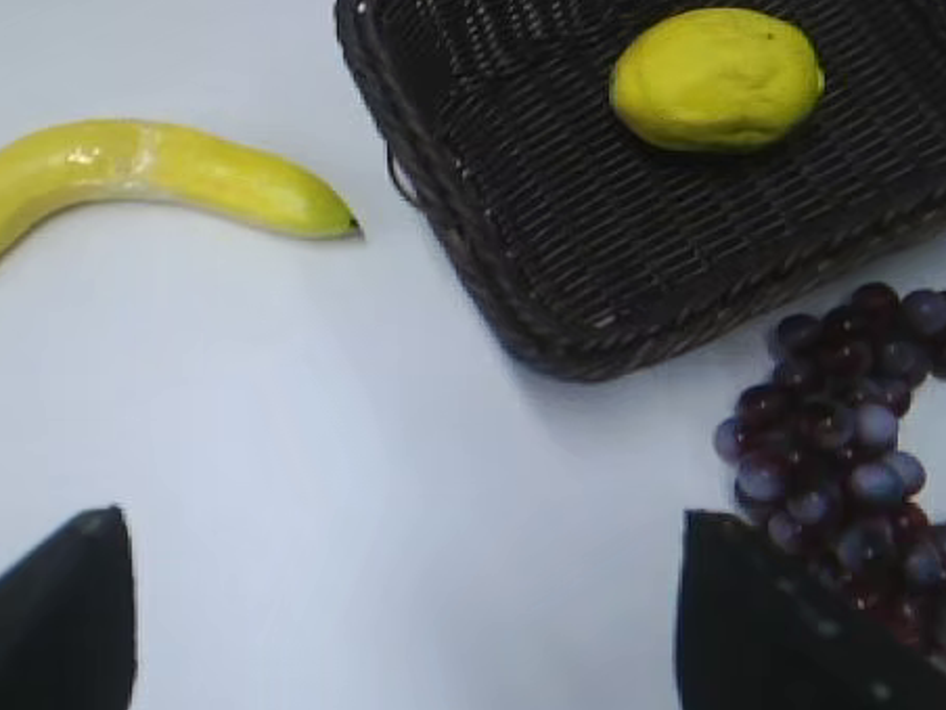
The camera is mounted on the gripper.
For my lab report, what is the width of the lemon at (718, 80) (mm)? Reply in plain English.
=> To fit around the lemon at (718, 80), the fingers should spread 60 mm.
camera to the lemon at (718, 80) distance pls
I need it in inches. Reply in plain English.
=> The depth of the lemon at (718, 80) is 17.0 in.
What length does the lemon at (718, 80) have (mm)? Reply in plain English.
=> The estimated length of the lemon at (718, 80) is 88 mm.
